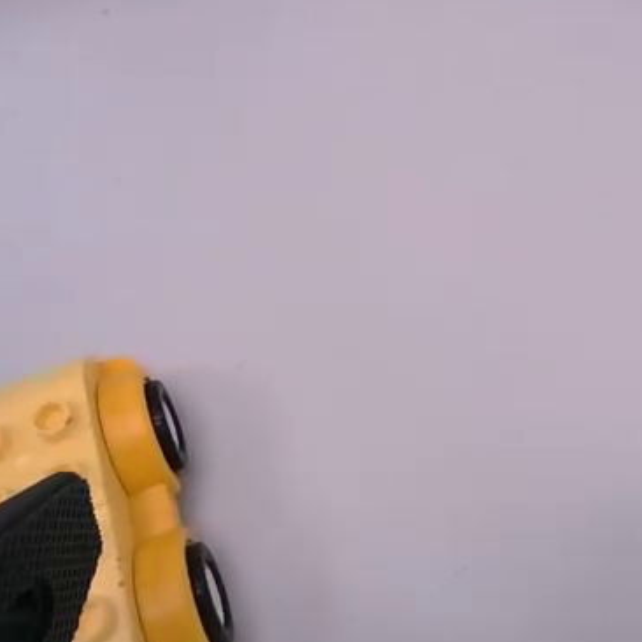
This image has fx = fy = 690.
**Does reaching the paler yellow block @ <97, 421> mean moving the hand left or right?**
Left

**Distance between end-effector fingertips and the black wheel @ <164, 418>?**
Approx. 11.0 centimetres

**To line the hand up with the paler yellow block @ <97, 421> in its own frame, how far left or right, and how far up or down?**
8.1 centimetres left, 3.9 centimetres down

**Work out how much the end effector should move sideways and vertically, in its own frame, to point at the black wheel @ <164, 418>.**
6.8 centimetres left, 4.5 centimetres down

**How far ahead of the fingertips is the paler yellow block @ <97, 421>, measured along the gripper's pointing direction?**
Approx. 6.5 centimetres

